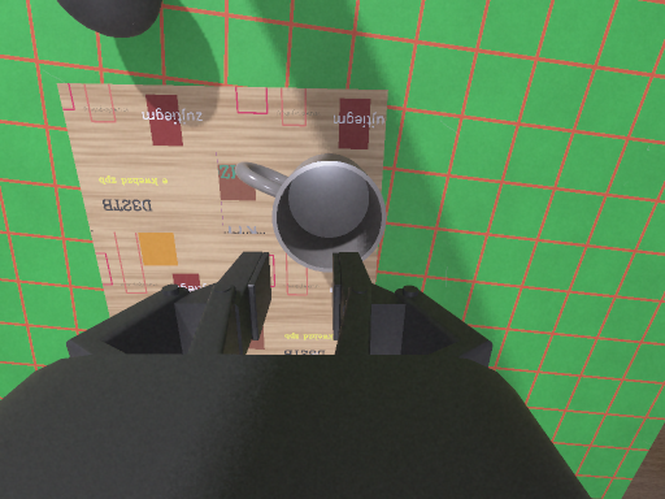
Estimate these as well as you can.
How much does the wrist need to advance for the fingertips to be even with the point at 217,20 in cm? 17.6
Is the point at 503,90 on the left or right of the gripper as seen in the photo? right
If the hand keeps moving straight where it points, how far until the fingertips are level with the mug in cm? 16.5
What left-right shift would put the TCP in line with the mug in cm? right 0.6
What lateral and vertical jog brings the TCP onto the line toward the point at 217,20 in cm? left 7.2, up 13.2
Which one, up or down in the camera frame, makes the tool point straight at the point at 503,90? up
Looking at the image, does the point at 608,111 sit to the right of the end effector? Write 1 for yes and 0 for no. 1
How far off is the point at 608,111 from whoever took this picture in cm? 28.0
